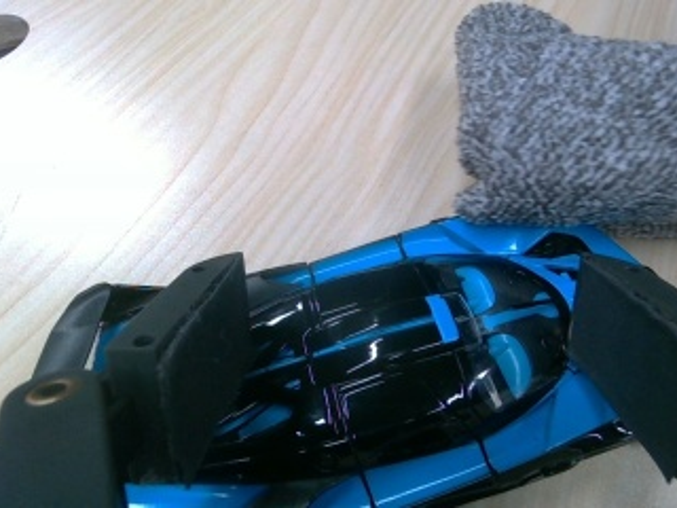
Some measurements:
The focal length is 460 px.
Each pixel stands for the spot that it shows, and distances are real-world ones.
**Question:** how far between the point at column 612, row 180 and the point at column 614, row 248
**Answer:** 0.020 meters.

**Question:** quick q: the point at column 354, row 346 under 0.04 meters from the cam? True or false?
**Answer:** False.

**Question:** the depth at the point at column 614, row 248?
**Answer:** 0.121 meters.

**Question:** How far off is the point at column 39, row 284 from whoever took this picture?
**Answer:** 0.156 meters.

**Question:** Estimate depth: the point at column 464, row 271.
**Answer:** 0.113 meters.

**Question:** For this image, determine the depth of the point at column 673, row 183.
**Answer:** 0.110 meters.

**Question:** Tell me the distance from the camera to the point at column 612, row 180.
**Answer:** 0.113 meters.

